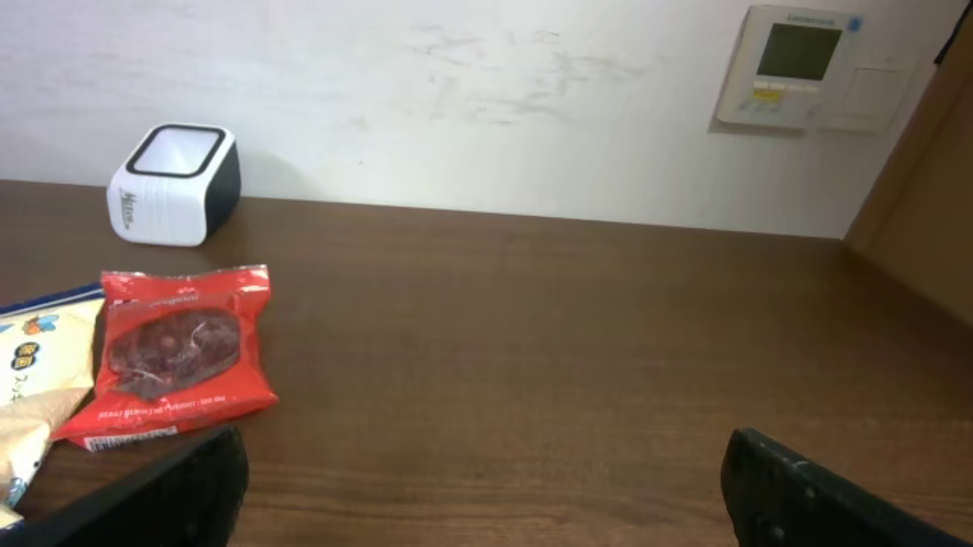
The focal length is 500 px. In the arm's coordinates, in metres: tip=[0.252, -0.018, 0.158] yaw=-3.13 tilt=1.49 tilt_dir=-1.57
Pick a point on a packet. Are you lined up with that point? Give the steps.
Packet: at (180, 380)
Where the gripper would land if lowered straight down: below the picture
Error right in the picture ≈ -0.169 m
Error up in the picture ≈ 0.156 m
Picture right, in the arm's axes = (cos(yaw), sin(yaw)) = (cos(-3.13), sin(-3.13)) = (-1.000, -0.012)
Picture up, in the arm's axes = (-sin(yaw), cos(yaw)) = (0.012, -1.000)
Move = error right × picture right + error up × picture up = -0.169 × (-1.000, -0.012) + 0.156 × (0.012, -1.000) = (0.171, -0.154) m
Target = tip + move = (0.252, -0.018) + (0.171, -0.154) = (0.423, -0.172) m
Distance to move = √(0.171² + (-0.154)²) = 0.230 m
Lined up (within 0.02 m)? 0.230 ≥ 0.02, so no
